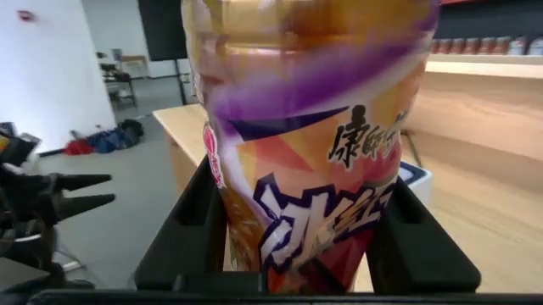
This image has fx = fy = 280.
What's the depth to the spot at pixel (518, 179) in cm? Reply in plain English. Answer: Looks like 42.9cm.
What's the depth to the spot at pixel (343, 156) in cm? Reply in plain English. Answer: It's about 6.5cm away.
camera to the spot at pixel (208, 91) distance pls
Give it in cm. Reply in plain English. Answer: That's 6.7cm.
